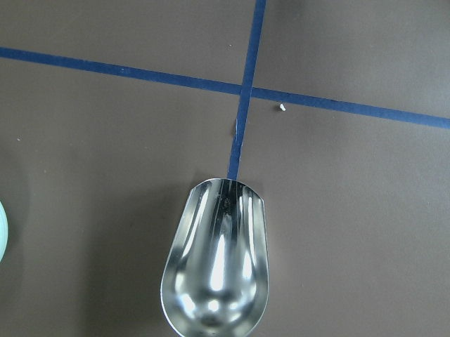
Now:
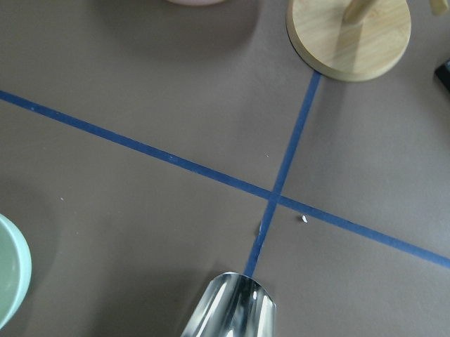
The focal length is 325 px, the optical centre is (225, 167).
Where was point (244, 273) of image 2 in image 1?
[227, 177]
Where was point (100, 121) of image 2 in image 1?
[34, 45]
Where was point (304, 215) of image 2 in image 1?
[281, 104]
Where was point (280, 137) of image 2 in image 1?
[240, 20]
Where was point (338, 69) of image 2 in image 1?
out of view
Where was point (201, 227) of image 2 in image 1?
[173, 139]
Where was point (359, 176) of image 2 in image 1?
[337, 47]
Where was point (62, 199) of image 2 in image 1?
[19, 139]
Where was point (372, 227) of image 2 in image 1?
[358, 101]
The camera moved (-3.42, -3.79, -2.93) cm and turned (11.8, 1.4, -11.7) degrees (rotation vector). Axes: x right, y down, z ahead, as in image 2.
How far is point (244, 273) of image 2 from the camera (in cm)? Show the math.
Same point in image 1: (227, 177)
Lens distortion: small
Corrected for the turn = (227, 177) rotated by (-11.8, -1.4, 11.7) degrees = (210, 244)
Shift in x = 210 - 244 = -34 px
Pixels from centre = 210 - 225 = -15 px
Depth = (focal length * move right - pixels from centre * move ahead) / shift = (325 * (-3.42) - (-15) * (-2.93)) / (-34) = (-1111.5 - 43.95) / (-34) = -1155.45 / (-34) = 34.0 cm
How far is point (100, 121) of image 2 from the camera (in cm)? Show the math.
Same point in image 1: (34, 45)
Lens distortion: small
Corrected for the turn = (34, 45) rotated by (-11.8, -1.4, 11.7) degrees = (57, 81)
Shift in x = 57 - 100 = -43 px
Pixels from centre = 57 - 225 = -168 px
Depth = (focal length * move right - pixels from centre * move ahead) / shift = (325 * (-3.42) - (-168) * (-2.93)) / (-43) = (-1111.5 - 492.24) / (-43) = -1603.74 / (-43) = 37.3 cm
